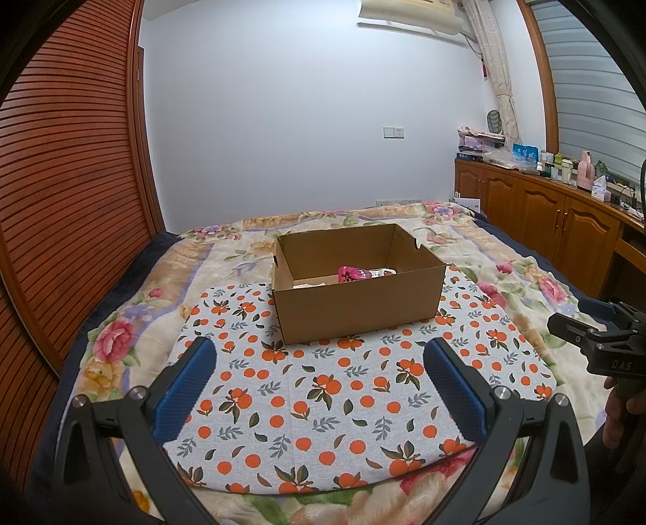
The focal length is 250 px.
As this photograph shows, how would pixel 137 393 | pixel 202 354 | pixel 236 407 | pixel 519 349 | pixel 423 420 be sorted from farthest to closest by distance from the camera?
pixel 519 349, pixel 236 407, pixel 423 420, pixel 202 354, pixel 137 393

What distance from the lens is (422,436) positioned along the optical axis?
10.14 inches

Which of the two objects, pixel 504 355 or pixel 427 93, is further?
pixel 427 93

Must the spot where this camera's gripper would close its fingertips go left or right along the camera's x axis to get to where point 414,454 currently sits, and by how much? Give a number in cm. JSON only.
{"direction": "right", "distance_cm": 11.9}

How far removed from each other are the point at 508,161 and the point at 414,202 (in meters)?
0.925

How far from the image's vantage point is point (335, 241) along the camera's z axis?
61.2 centimetres

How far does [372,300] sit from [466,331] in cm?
21.3

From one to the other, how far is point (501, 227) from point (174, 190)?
255.3 cm

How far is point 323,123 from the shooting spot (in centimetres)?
164.5

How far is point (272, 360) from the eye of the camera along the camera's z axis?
40.9 cm

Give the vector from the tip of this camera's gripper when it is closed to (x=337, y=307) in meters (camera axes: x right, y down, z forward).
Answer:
(0.028, 0.031, 0.280)

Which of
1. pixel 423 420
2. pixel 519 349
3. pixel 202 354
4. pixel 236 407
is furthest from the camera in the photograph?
pixel 519 349

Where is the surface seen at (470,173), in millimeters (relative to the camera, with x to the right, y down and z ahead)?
(1231, -782, 1660)

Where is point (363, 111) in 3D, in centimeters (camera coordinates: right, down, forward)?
(32.5, -120.9, 161.9)

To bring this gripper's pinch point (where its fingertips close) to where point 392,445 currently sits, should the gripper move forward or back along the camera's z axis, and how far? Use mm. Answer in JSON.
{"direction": "forward", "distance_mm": 123}

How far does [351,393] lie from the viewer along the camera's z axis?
33.9 cm

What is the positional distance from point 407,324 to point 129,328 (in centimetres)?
59.8

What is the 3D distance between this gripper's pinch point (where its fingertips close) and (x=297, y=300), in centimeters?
26.4

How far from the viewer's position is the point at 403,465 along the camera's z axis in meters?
0.224

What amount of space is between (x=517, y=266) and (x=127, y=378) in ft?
3.503

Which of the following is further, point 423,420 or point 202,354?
point 423,420

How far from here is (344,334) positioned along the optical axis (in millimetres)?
447

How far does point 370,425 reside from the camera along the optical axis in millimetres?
286

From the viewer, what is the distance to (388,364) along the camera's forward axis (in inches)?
15.11

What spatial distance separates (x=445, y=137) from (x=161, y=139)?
2.380 meters

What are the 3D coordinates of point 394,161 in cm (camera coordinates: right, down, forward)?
(60.0, -86.7, 182.9)
